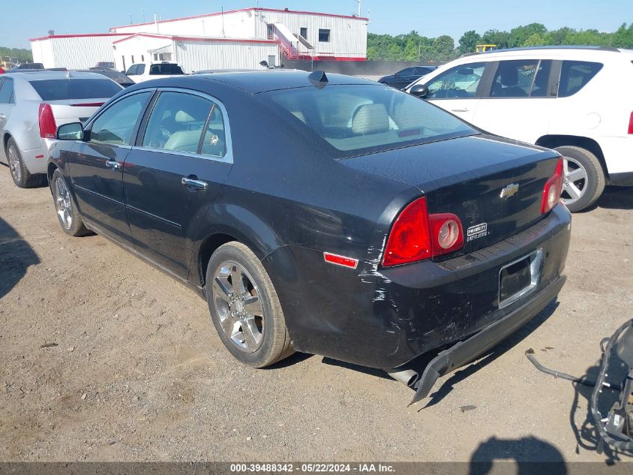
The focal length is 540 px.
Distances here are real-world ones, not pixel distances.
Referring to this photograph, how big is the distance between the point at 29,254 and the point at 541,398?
15.1 feet

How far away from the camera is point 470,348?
8.38ft

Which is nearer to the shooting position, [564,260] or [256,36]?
[564,260]

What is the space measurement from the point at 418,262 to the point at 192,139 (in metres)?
1.79

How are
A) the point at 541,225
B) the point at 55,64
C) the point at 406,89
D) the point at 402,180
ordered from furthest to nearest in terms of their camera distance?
the point at 55,64 → the point at 406,89 → the point at 541,225 → the point at 402,180

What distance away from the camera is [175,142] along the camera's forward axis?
11.8 ft

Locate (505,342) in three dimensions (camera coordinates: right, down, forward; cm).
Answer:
(121, 67, 345)

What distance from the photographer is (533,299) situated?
9.51 feet

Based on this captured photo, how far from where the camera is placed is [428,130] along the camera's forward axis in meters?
3.34

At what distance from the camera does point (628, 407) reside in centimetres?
225

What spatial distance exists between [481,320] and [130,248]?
283 cm

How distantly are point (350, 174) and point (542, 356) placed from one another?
1763mm

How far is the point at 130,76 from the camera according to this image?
82.5 ft

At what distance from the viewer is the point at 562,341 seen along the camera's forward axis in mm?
3478

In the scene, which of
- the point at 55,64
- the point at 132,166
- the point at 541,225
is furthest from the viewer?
the point at 55,64

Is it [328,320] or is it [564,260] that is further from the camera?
[564,260]

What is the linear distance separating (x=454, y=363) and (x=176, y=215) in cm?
194

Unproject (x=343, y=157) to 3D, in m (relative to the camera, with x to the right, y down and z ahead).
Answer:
(0.13, -0.40, 2.72)

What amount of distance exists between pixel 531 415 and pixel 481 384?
13.1 inches

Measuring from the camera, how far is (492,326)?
105 inches

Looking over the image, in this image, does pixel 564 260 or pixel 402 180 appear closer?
pixel 402 180

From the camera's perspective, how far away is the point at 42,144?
290 inches

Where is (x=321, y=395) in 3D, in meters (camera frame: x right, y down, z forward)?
(0.03, 0.88, 3.00)
